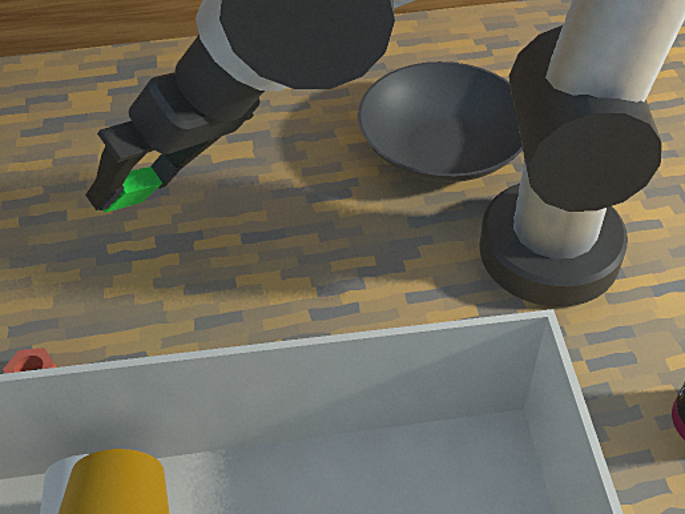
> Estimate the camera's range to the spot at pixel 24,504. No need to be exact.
59cm
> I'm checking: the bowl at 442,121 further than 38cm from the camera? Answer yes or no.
Yes
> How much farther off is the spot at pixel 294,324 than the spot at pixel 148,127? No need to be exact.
12cm
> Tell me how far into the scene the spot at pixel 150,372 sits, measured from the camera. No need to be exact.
53cm
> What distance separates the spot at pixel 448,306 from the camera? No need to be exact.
69cm
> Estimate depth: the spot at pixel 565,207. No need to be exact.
61cm
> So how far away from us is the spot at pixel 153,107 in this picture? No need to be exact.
55cm
